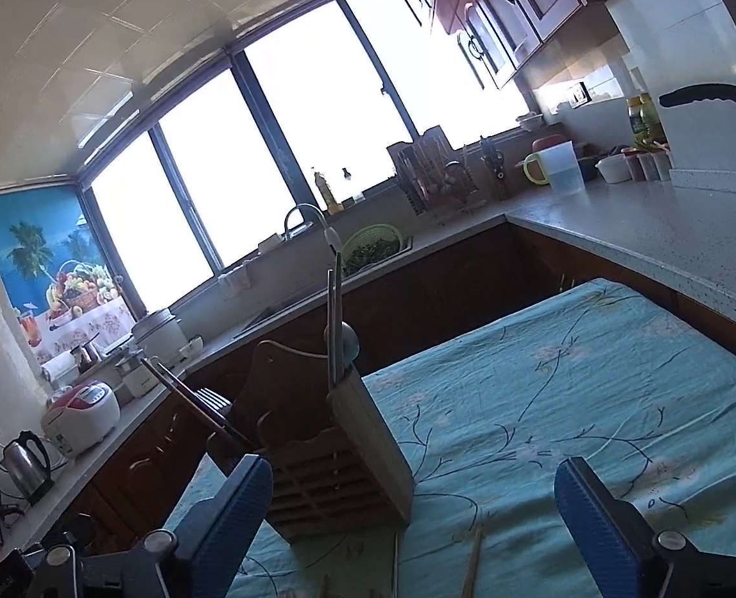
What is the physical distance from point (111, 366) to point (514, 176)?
2126 millimetres

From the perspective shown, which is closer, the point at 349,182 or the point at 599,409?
the point at 599,409

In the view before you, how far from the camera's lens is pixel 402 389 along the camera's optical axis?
21.46 inches

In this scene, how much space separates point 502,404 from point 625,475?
7.10 inches

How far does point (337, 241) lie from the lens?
1793 mm

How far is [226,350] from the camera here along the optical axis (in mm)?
1519

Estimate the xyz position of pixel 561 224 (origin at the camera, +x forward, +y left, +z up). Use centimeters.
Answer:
(78.3, -41.5, 17.3)

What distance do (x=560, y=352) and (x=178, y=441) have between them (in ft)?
4.648

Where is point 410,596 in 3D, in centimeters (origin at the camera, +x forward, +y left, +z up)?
(22.7, -2.6, -21.4)

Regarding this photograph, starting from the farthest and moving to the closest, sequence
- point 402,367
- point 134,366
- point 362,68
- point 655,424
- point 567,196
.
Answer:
1. point 362,68
2. point 134,366
3. point 567,196
4. point 402,367
5. point 655,424

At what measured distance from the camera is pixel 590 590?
0.526ft

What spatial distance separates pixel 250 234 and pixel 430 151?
1.115 metres

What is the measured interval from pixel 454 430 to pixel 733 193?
2.204 ft

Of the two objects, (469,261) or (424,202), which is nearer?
(469,261)

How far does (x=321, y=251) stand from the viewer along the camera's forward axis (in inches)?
75.82

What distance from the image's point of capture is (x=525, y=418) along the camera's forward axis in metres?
0.355

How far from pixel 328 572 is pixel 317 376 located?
17.8 cm

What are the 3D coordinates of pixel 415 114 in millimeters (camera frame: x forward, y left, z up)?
(1899, -223, 971)

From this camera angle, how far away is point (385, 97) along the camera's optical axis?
1893 millimetres

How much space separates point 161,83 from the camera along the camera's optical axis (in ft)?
6.156

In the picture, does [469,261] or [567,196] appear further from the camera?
[469,261]

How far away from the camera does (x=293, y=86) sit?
1.927 metres

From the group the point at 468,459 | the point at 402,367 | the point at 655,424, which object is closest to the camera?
the point at 655,424
